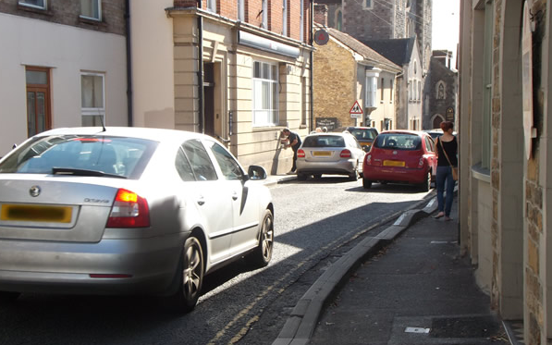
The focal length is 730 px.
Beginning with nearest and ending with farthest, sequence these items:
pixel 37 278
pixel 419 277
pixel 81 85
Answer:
pixel 37 278
pixel 419 277
pixel 81 85

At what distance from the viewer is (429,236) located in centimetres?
1167

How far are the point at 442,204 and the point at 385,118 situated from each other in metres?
43.0

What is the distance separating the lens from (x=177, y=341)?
18.8 feet

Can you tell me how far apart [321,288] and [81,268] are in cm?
255

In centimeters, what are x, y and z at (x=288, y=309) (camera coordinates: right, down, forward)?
(12, 129, 690)

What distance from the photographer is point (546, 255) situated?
12.9ft

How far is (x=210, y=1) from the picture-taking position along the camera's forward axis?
74.4 ft

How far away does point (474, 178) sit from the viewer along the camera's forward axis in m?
8.47

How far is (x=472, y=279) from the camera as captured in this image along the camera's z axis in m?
7.92

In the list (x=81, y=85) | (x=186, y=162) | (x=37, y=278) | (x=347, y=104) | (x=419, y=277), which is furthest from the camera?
(x=347, y=104)

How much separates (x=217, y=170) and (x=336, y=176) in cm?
1952

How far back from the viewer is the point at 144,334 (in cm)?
589

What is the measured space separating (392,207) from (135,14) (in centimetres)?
940

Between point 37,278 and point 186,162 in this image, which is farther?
point 186,162

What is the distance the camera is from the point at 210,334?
5.98 metres

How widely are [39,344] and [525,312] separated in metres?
3.47

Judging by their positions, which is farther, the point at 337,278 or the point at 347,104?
the point at 347,104

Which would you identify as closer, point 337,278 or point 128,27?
point 337,278

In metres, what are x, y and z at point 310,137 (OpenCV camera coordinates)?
(1.12, -1.15, 24.14)

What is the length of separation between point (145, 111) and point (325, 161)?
243 inches

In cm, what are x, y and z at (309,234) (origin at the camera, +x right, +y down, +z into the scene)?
(54, 101, 1194)

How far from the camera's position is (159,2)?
68.1 feet
